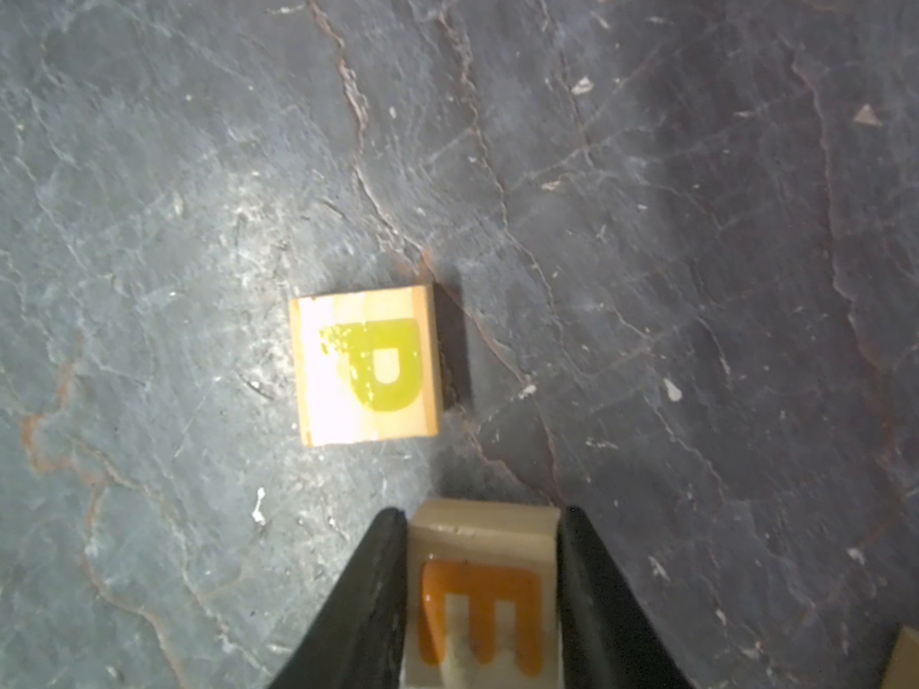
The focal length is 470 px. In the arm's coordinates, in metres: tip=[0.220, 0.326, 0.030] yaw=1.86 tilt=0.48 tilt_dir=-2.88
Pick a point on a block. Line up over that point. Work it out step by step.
Block: pixel (365, 339)
Where the gripper would land: (486, 547)
Offset right in the picture: about -0.026 m
Offset up in the picture: about 0.039 m
Picture right, in the arm's axes = (cos(yaw), sin(yaw)) = (cos(1.86), sin(1.86)) = (-0.285, 0.958)
Picture up, in the arm's axes = (-sin(yaw), cos(yaw)) = (-0.958, -0.285)
Move = offset right * picture right + offset up * picture up = -0.026 * (-0.285, 0.958) + 0.039 * (-0.958, -0.285) = (-0.030, -0.036) m
New position = tip + move = (0.220, 0.326) + (-0.030, -0.036) = (0.190, 0.290) m
Length of the move = sqrt((-0.030)^2 + (-0.036)^2) = 0.047 m
Already lined up (within 0.02 m)? 0.047 >= 0.02, so no
